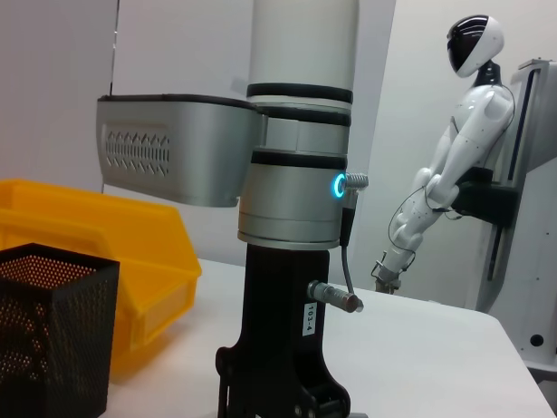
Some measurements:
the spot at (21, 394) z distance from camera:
1.1 feet
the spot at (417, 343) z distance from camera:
2.0 feet
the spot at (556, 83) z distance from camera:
5.8 feet
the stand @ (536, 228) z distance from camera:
6.0 feet
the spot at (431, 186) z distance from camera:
6.0 feet
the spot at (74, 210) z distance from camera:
1.8 feet
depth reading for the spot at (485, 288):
6.5 feet
